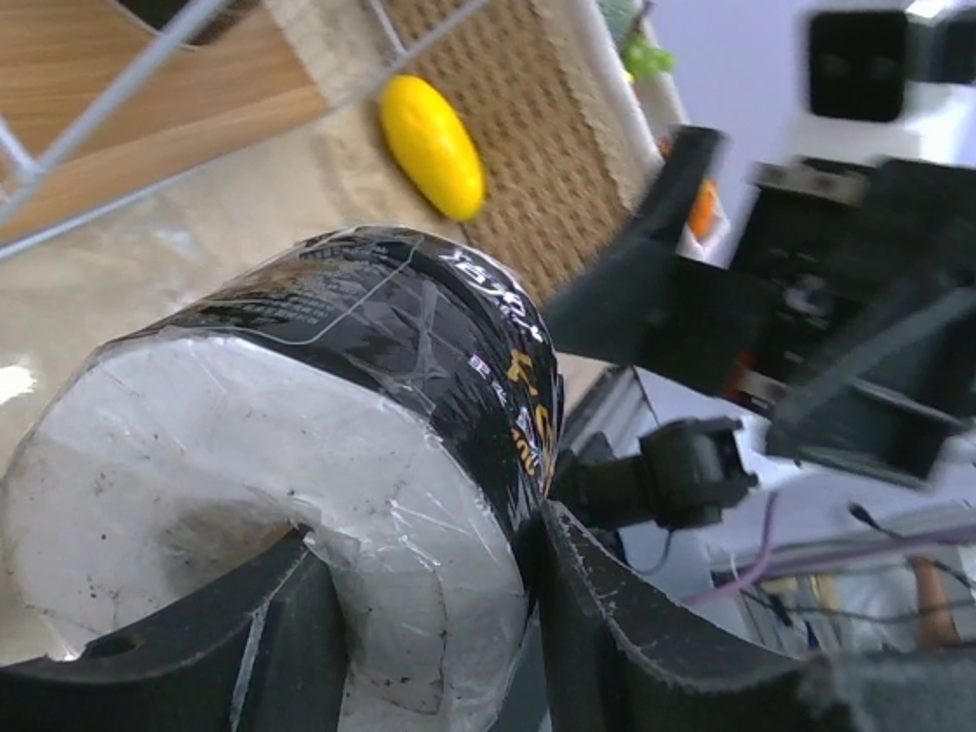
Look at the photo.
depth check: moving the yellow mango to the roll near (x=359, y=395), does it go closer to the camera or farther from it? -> closer
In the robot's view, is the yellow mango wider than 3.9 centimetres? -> yes
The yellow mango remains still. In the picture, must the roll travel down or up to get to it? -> up
